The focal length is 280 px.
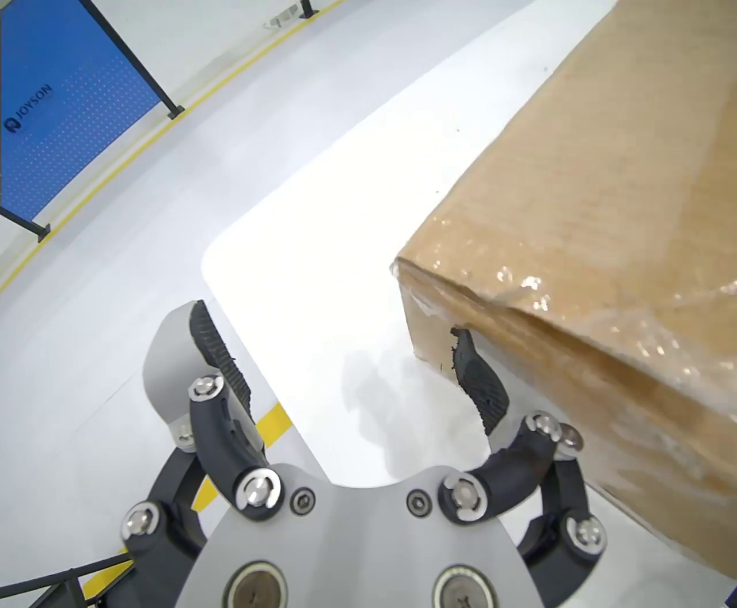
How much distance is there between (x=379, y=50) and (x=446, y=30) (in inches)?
16.77

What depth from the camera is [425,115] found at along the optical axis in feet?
1.274

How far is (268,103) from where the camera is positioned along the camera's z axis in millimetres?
1729

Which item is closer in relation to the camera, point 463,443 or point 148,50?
point 463,443

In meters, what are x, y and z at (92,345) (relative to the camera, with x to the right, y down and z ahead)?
(-1.340, 0.188, 1.327)

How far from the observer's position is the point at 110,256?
1.560 metres

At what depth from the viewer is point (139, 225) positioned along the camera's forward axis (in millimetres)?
1597

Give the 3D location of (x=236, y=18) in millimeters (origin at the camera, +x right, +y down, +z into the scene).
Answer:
(-895, -2155, 1881)

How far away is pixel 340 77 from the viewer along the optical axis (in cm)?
164.2

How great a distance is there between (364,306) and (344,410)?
0.105 meters

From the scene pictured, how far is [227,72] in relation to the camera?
206.5cm

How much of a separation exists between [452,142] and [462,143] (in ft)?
0.039

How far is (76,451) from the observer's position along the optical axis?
43.70 inches

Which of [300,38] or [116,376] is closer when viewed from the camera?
[116,376]

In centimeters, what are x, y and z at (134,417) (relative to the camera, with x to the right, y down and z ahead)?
(-92.6, 45.7, 110.3)

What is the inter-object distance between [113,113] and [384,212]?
103.27 inches

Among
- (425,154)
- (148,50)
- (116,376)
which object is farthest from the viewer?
(148,50)

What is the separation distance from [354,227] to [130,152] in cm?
262.4

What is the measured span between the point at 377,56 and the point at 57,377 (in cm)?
256.8

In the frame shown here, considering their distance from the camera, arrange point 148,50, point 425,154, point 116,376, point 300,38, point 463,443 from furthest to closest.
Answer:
1. point 300,38
2. point 148,50
3. point 116,376
4. point 425,154
5. point 463,443

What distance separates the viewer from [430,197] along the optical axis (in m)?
0.330

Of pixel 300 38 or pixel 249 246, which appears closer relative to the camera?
pixel 249 246

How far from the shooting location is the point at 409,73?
1.493 m
